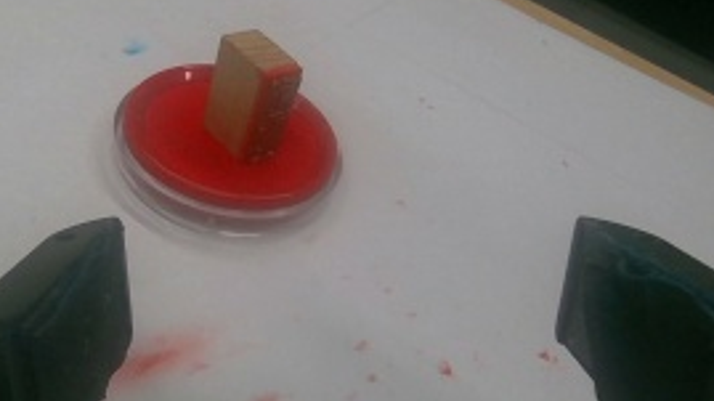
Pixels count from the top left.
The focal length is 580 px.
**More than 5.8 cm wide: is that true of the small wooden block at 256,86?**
no

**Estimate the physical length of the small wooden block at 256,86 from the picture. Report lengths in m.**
about 0.038 m

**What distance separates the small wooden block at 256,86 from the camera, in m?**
about 0.174 m

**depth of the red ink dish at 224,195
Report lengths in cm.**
about 17.9 cm

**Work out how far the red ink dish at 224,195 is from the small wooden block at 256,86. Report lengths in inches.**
about 1.4 in

